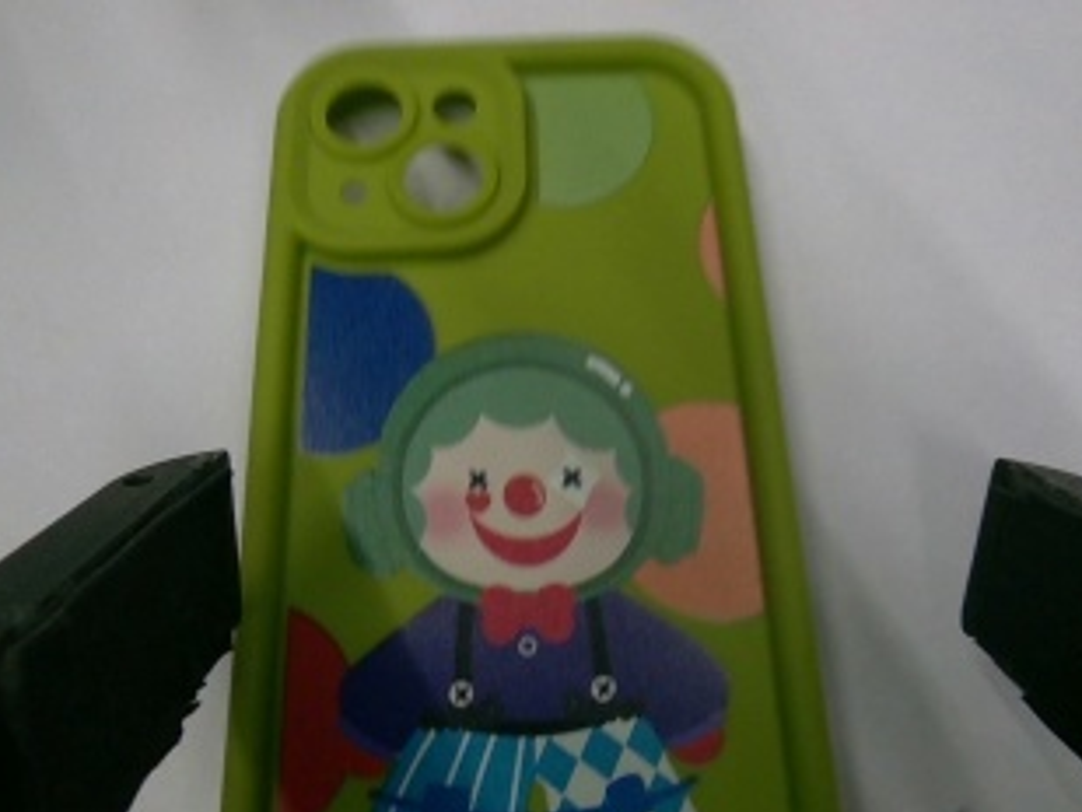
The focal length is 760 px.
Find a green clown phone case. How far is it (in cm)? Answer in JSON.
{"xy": [526, 666], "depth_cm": 9.9}
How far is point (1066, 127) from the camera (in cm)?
13.5
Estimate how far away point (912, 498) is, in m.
0.115
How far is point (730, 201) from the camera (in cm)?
11.9
